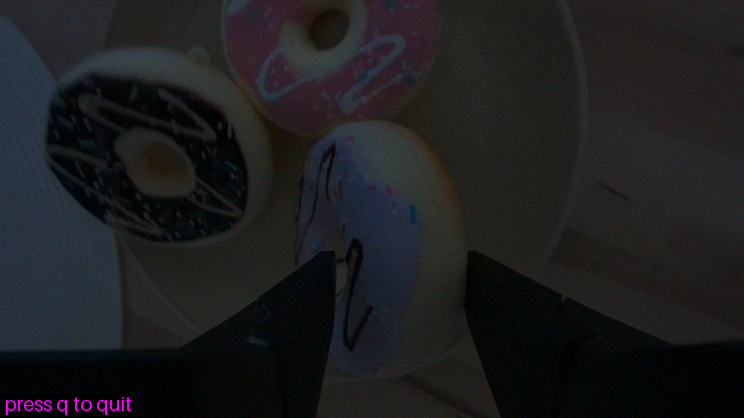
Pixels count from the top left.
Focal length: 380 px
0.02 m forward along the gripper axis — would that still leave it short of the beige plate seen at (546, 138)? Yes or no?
yes
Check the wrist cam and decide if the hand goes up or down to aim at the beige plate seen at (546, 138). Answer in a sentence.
To point straight at the beige plate seen at (546, 138), the robot's hand shifts in its camera picture up.
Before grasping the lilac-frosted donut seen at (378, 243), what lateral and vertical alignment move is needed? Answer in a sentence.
Lining the jaws up with the lilac-frosted donut seen at (378, 243) requires a translation of 0.009 m left and 0.017 m up.
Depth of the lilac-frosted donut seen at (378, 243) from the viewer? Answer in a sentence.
In camera coordinates, the lilac-frosted donut seen at (378, 243) has a depth of 0.089 m.
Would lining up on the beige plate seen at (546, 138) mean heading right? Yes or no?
yes
